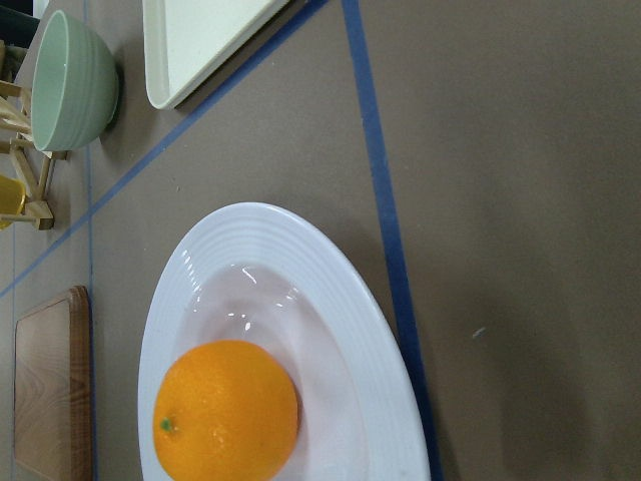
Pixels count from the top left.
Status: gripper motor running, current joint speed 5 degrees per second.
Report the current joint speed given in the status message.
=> The current joint speed is 5 degrees per second.
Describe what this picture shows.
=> An orange sits on a white plate on a grey-brown surface marked with blue tape lines, with a green bowl, a white tray, a wooden board and a wooden rack nearby.
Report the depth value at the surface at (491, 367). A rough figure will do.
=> About 167 millimeters.
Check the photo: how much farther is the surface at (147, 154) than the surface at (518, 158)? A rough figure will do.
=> About 239 millimeters.
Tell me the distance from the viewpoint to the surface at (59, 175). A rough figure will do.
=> About 611 millimeters.
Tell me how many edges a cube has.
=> A cube has 12 edges.
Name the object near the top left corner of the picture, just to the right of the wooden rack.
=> It is a light green bowl.
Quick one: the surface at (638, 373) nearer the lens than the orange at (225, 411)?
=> Yep.
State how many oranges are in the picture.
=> One orange.
